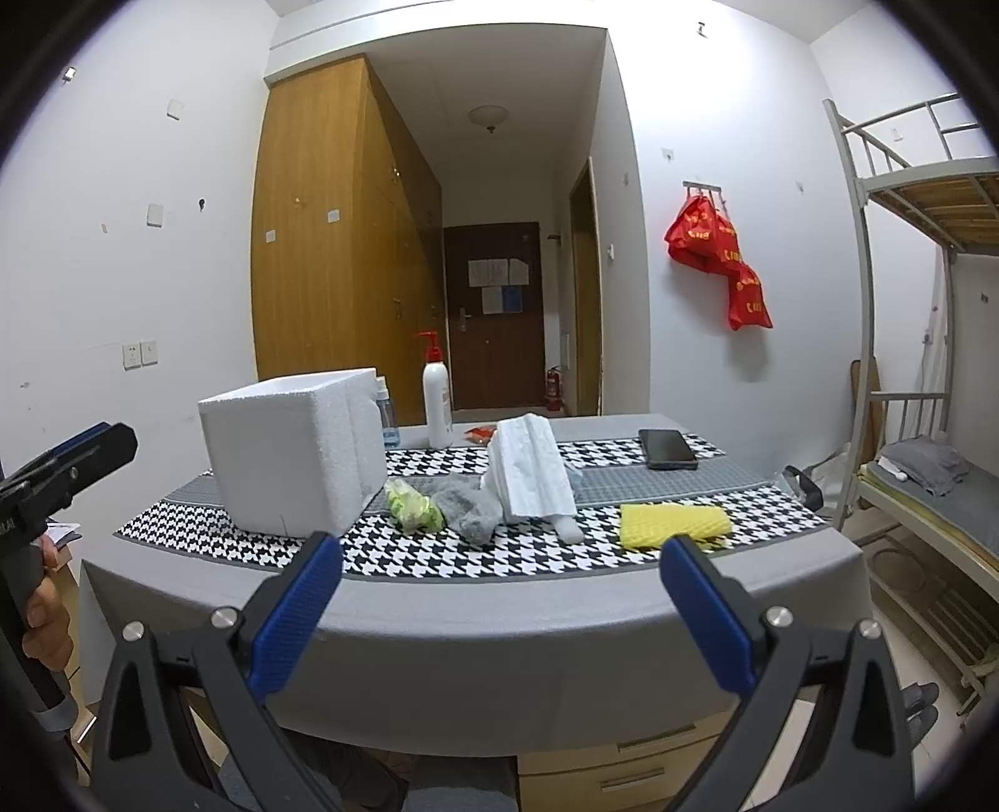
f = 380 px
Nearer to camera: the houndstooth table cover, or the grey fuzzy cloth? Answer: the houndstooth table cover
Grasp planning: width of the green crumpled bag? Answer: 4.6 cm
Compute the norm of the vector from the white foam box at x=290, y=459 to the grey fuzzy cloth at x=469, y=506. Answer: 19.9 cm
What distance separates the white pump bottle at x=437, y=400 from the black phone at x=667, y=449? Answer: 38.5 cm
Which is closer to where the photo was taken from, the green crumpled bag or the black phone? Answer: the green crumpled bag
